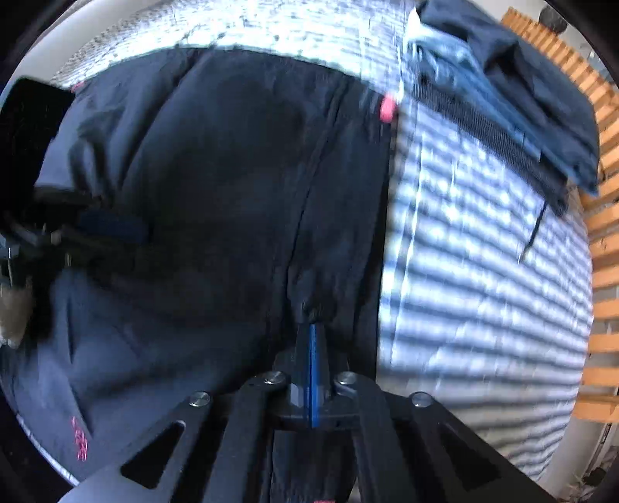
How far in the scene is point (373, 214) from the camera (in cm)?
14.8

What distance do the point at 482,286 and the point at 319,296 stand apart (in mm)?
126

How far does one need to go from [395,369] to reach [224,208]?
14.2cm

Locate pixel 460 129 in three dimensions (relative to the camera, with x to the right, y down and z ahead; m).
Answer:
(0.154, -0.139, 0.181)

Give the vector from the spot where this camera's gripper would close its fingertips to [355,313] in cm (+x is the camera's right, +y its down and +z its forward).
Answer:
(2.5, -0.9, 0.5)

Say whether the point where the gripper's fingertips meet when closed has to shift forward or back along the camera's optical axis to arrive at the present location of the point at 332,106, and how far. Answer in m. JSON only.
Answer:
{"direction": "forward", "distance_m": 0.032}

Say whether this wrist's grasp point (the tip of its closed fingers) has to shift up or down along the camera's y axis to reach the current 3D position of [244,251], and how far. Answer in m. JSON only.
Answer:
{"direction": "up", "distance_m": 0.045}

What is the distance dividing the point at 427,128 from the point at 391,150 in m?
0.06

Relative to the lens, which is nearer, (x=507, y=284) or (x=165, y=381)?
(x=165, y=381)

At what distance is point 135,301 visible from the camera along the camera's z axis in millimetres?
116

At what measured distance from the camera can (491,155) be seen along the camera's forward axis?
0.588 feet

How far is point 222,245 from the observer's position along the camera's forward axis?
0.431 feet

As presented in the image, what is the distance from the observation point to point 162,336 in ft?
0.38

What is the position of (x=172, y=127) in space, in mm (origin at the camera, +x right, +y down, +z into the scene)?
(-106, -107, 140)

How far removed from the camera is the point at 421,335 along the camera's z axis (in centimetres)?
13.6

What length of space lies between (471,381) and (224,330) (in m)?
0.17

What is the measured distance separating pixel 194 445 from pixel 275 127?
0.599ft

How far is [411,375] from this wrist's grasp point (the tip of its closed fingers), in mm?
71

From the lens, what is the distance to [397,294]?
14.0 centimetres

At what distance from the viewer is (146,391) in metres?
0.10

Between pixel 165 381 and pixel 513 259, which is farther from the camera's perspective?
pixel 513 259

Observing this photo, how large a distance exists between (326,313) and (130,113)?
0.790ft

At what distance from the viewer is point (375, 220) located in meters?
0.15

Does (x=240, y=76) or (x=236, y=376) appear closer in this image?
(x=236, y=376)

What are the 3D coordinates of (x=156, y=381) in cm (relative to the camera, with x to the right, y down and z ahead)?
(-8.9, 6.7, 10.7)
